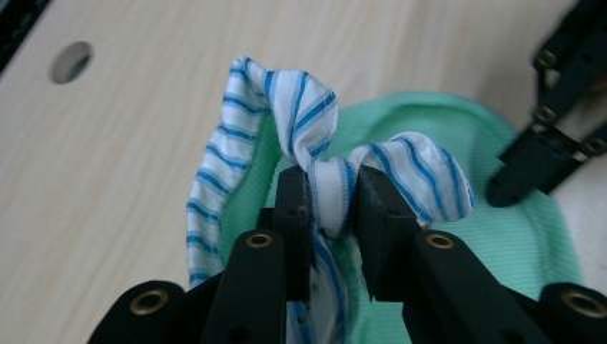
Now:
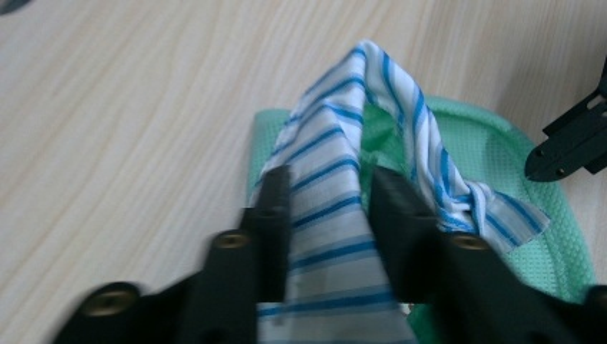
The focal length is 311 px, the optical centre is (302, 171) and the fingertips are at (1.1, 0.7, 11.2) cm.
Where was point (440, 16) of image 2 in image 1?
[417, 14]
